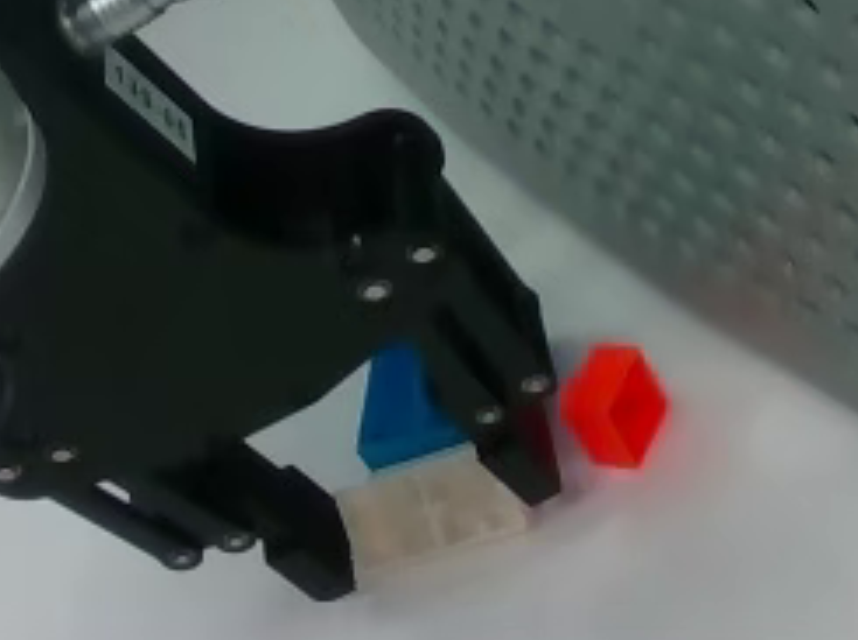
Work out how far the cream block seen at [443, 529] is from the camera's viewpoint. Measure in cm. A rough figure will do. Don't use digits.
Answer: thirty-seven centimetres
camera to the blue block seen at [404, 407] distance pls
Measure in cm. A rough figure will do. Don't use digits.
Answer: thirty-nine centimetres
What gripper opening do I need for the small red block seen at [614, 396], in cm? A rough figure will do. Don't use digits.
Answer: two centimetres
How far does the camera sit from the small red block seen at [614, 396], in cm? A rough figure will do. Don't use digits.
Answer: thirty-six centimetres
